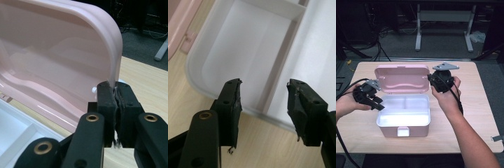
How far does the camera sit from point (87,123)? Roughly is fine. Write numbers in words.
seven centimetres
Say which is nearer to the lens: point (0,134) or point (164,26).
point (0,134)
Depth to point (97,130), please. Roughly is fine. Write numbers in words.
six centimetres
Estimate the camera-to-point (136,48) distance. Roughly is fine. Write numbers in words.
one hundred sixty-six centimetres
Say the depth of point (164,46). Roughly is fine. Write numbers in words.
one hundred sixty centimetres
